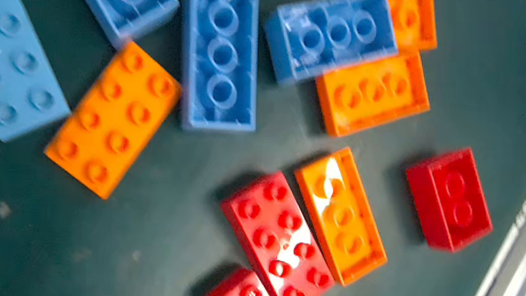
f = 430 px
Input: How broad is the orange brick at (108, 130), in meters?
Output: 0.034
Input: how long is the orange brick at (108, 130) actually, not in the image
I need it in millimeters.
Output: 63
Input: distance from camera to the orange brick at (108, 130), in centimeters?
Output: 19.7
